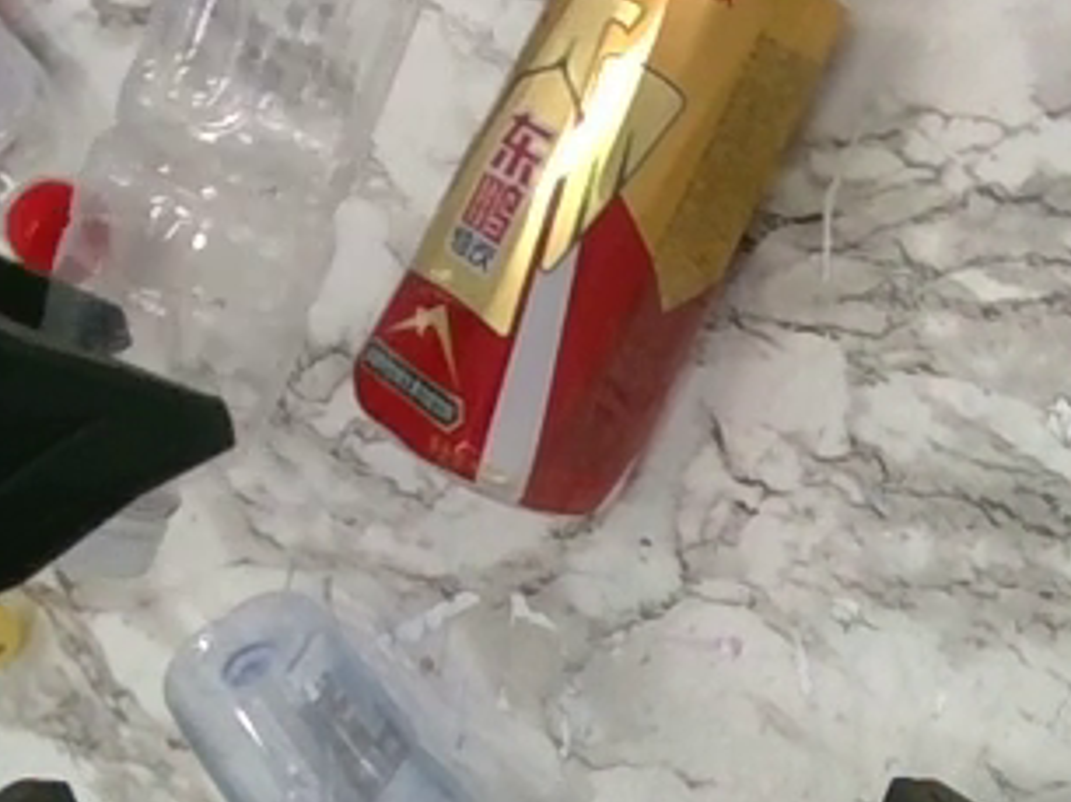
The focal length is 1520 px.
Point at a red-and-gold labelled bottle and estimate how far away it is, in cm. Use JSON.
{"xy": [554, 299], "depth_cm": 35.1}
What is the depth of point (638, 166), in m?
0.343
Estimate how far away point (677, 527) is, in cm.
40.1
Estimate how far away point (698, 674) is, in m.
0.396
